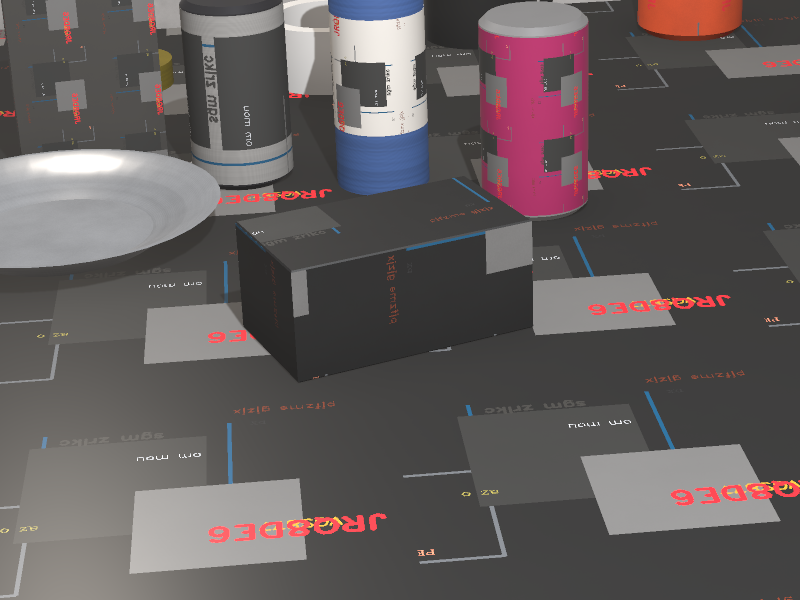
The distance between the lens and pixel (x=121, y=18) is 1.266 metres.
The distance between the lens and the can at (x=534, y=107) is 1.154 metres.
The distance between the lens and pixel (x=323, y=97) is 1.427 metres.
The distance between the lens and the box at (x=384, y=276) is 0.994 metres.
The distance between the lens and pixel (x=121, y=441) is 0.944 metres.
